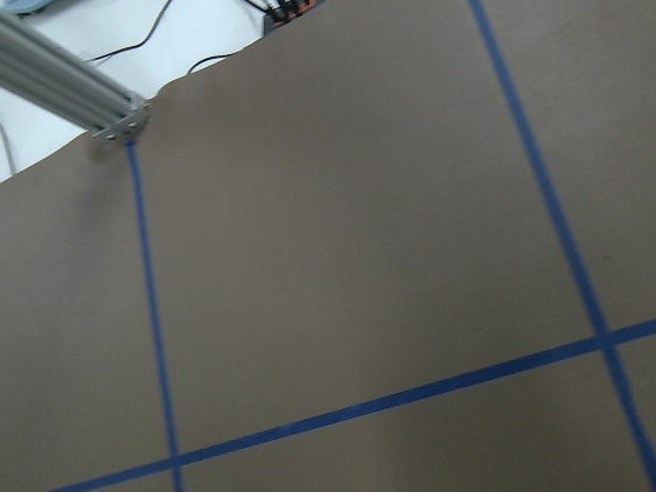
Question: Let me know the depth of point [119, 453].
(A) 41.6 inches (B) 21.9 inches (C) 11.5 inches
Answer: B

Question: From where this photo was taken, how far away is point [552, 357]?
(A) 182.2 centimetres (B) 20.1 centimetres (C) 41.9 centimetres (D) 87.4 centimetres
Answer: C

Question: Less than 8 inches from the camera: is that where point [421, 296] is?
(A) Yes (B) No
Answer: B

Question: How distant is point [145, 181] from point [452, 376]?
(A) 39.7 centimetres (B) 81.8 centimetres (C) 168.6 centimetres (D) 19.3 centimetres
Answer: A

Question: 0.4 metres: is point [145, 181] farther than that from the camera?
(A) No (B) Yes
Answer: B

